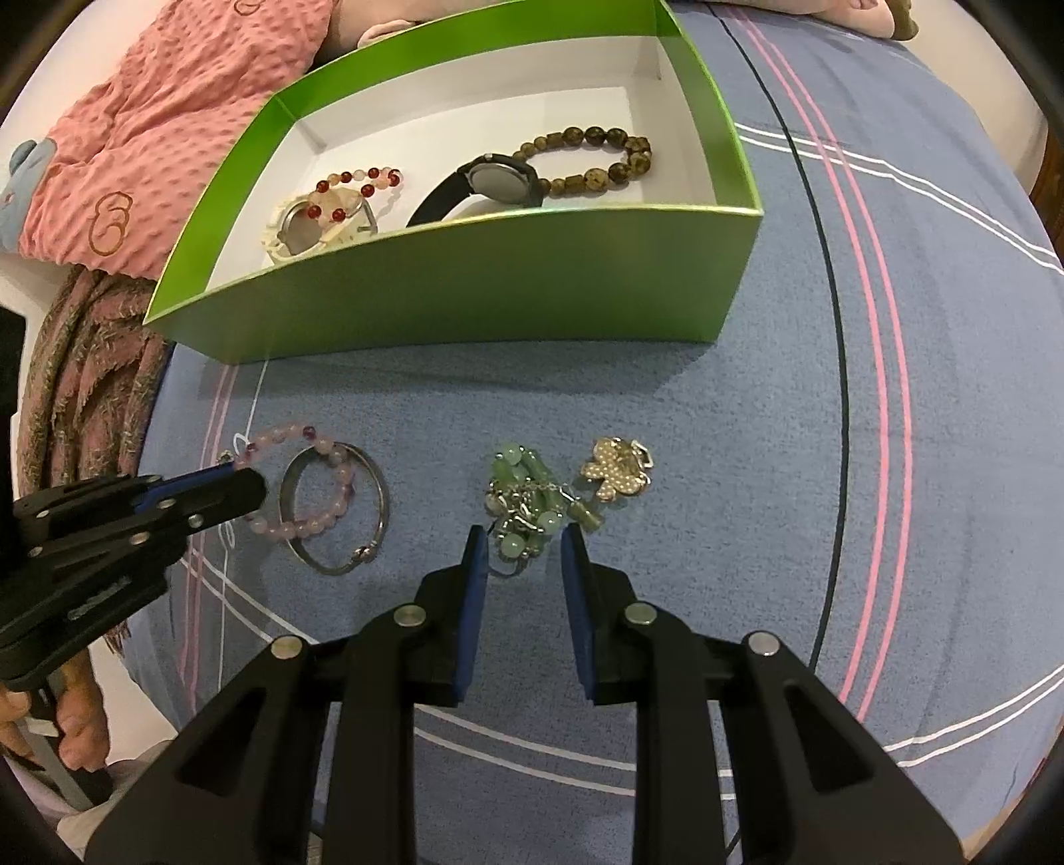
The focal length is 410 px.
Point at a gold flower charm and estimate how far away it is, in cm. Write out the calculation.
Position in the image: (618, 464)
Endpoints: (609, 437), (623, 494)
Size in pixels = √((623 − 609)² + (494 − 437)²) = 59 px
Real size ≈ 1.9 cm
Distance from the camera = focal length × real size / size in pixels = 410 × 1.9 / 59 = 13.2 cm
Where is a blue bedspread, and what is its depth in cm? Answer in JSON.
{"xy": [763, 410], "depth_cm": 13.2}
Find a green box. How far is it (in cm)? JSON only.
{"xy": [615, 265], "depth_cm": 10.4}
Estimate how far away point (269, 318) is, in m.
0.145
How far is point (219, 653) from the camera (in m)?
0.167
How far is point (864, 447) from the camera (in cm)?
11.8
